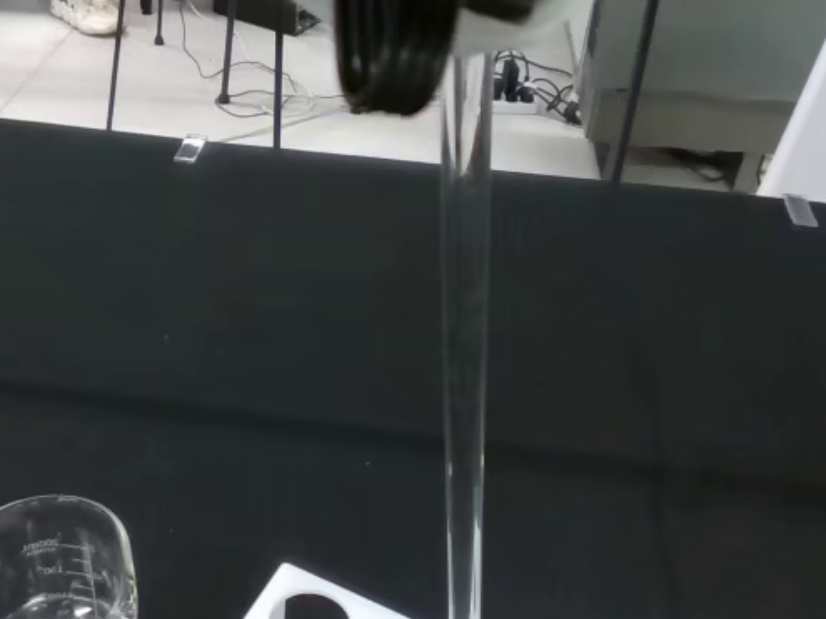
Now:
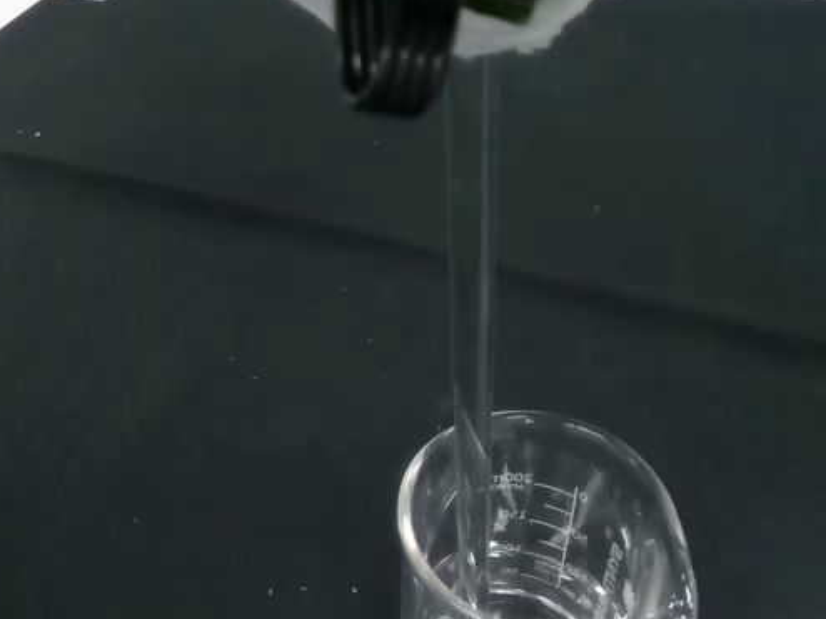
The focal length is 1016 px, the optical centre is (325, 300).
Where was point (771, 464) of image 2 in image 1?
[270, 510]
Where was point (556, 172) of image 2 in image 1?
[137, 313]
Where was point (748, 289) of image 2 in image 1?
[268, 387]
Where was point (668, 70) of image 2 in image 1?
[227, 225]
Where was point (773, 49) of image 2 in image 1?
[305, 203]
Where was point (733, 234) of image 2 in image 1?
[262, 348]
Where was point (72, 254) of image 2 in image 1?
out of view
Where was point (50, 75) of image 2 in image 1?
out of view
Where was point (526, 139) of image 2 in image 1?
[116, 289]
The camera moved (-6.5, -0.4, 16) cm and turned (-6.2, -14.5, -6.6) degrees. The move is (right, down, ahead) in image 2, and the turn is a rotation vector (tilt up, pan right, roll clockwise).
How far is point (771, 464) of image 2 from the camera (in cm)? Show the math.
Match in image 1: (270, 510)
Lens distortion: small
With the camera's turn undone = (270, 510) rotated by (6.2, 14.5, 6.6) degrees = (511, 407)
Parallax in x = 511 - 771 = -260 px
Pixels from centre = 511 - 325 = 186 px
Depth = (focal length · move right - pixels from centre · move ahead) / parallax = (1016 · (-6.5) - 186 · 16) / (-260) = (-6604 - 2976) / (-260) = -9580 / (-260) = 36.8 cm
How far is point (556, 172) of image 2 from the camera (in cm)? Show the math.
Match in image 1: (137, 313)
Lens distortion: small
With the camera's turn undone = (137, 313) rotated by (6.2, 14.5, 6.6) degrees = (402, 196)
Parallax in x = 402 - 556 = -154 px
Pixels from centre = 402 - 325 = 77 px
Depth = (focal length · move right - pixels from centre · move ahead) / parallax = (1016 · (-6.5) - 77 · 16) / (-154) = (-6604 - 1232) / (-154) = -7836 / (-154) = 50.9 cm
